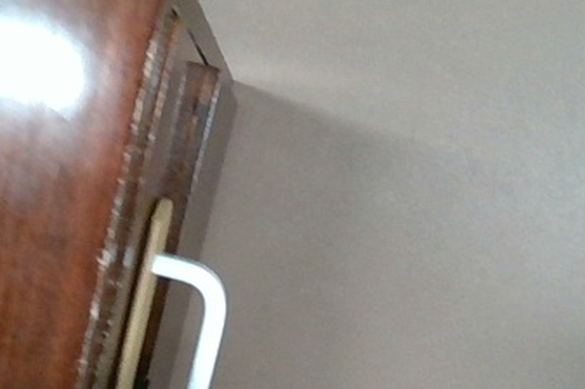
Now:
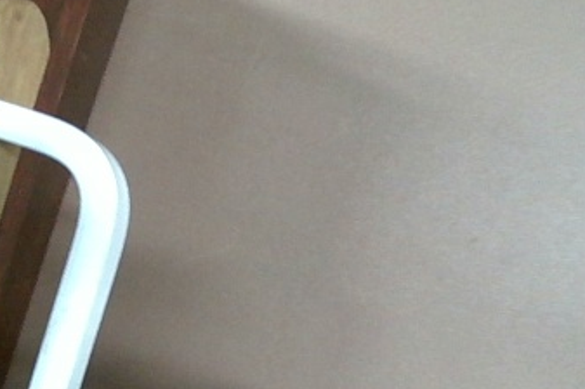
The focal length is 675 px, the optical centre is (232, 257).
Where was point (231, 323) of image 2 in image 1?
[321, 339]
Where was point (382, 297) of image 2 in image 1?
[423, 313]
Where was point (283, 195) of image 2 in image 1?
[351, 248]
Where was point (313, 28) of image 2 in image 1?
[364, 130]
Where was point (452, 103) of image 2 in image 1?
[463, 177]
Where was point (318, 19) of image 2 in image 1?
[367, 124]
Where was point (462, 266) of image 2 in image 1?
[476, 288]
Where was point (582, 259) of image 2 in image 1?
[556, 278]
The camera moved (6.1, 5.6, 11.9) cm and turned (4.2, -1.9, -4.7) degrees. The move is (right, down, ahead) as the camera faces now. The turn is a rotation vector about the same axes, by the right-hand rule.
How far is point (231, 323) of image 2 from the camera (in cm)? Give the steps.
Same point in image 1: (321, 339)
Lens distortion: small
Without the rotation = (321, 339) rotated by (-4.2, 1.9, 4.7) degrees = (336, 398)
Disparity in x = 336 − 231 = 105 px
Pixels from centre = 336 − 232 = 104 px
Depth = (focal length × move right − pixels from centre × move ahead) ÷ disparity = (675 × 6.1 − 104 × 11.9) ÷ 105 = (4117.5 − 1237.6) ÷ 105 = 2879.9 ÷ 105 = 27.4 cm
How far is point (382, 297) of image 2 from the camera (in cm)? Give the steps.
Same point in image 1: (423, 313)
Lens distortion: small
Without the rotation = (423, 313) rotated by (-4.2, 1.9, 4.7) degrees = (442, 381)
Disparity in y = 381 − 297 = 84 px
Pixels from centre = 381 − 257 = 124 px
Depth = (focal length × move down − pixels from centre × move ahead) ÷ disparity = (675 × 5.6 − 124 × 11.9) ÷ 84 = (3780 − 1475.6) ÷ 84 = 2304.4 ÷ 84 = 27.4 cm
